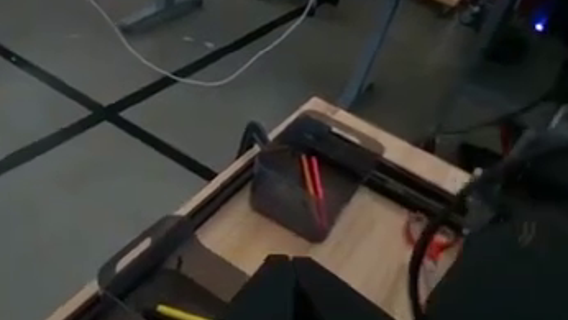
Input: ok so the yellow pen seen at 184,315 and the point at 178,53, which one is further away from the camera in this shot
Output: The point at 178,53.
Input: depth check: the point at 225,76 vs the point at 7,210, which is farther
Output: The point at 225,76.
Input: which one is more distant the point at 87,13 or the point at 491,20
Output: The point at 87,13.
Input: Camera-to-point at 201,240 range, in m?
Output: About 0.68 meters.
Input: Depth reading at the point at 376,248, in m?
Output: About 0.76 meters.
